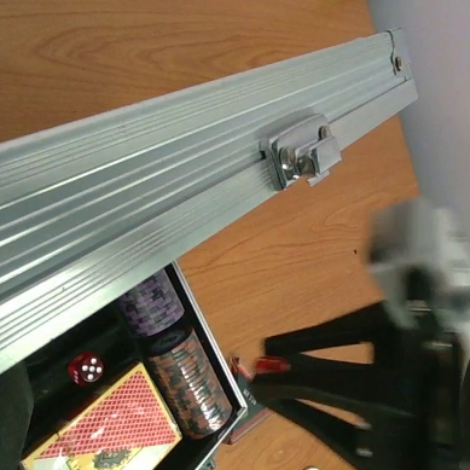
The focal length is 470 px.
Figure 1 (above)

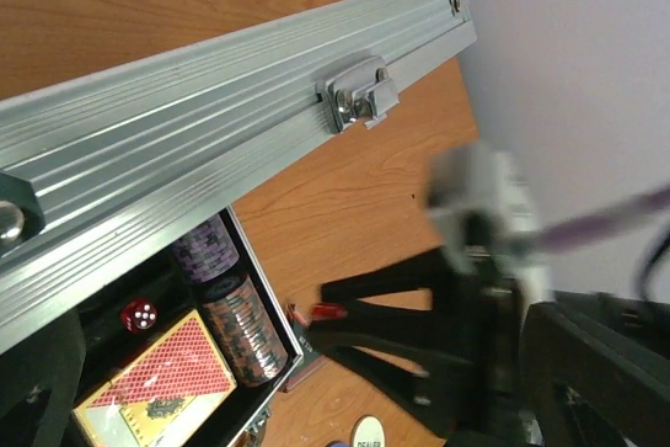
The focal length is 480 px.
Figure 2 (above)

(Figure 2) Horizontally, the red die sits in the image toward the left.
